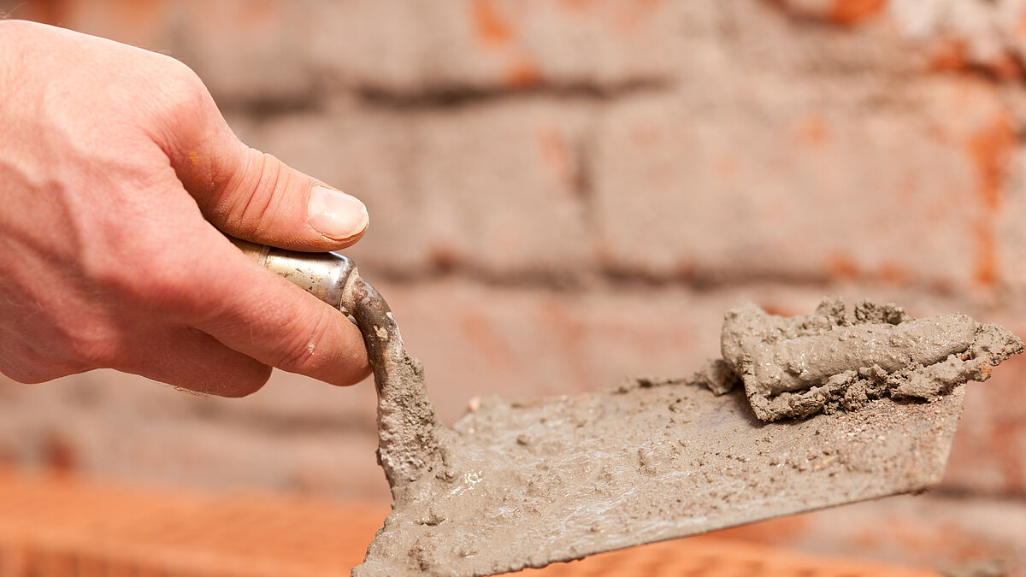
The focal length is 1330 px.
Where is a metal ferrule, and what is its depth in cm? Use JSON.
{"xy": [307, 270], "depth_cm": 33.3}
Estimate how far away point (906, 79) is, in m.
0.447
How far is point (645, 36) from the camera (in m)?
0.482
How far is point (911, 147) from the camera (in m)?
0.447
